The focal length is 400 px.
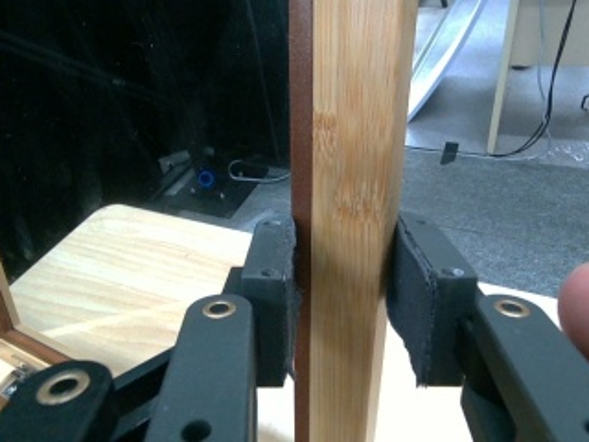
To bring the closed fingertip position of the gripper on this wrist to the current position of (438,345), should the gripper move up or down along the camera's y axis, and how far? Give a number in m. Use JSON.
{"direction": "down", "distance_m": 0.018}

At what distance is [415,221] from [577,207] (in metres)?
1.346

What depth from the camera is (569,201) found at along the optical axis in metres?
1.183

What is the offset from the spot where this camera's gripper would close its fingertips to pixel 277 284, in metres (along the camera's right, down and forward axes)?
(-0.017, 0.005, -0.038)

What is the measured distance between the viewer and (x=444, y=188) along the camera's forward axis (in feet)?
4.400

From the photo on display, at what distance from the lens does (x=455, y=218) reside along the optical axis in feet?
4.042

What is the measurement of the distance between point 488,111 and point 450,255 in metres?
1.793

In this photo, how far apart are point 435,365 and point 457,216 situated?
1254mm

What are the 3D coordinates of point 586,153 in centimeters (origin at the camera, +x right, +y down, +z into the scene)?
(100.3, -23.1, 132.6)

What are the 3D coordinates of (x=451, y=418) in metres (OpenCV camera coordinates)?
(0.092, 0.116, 0.230)

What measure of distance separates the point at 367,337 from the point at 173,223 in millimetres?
358

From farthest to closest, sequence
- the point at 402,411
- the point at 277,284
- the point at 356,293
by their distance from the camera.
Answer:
the point at 402,411 → the point at 356,293 → the point at 277,284

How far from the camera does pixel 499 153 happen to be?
141.3 cm

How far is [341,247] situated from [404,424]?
189 mm

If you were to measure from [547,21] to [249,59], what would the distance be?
84.2 centimetres

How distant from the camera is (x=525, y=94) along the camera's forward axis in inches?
65.29

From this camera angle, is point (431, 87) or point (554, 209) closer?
point (554, 209)

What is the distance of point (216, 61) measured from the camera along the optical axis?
3.822ft

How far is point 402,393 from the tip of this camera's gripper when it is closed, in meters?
0.178

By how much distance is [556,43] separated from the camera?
1109 mm

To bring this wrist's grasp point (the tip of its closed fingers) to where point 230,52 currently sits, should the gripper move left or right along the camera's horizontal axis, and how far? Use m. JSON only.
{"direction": "left", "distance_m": 0.190}

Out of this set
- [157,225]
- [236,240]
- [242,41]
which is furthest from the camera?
[242,41]

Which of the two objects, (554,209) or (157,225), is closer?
(157,225)

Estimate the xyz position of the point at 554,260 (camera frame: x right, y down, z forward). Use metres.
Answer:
(0.702, 0.107, 1.045)

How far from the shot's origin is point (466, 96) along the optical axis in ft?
5.727

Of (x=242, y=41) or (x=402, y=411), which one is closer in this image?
(x=402, y=411)

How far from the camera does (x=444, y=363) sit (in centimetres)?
7.7
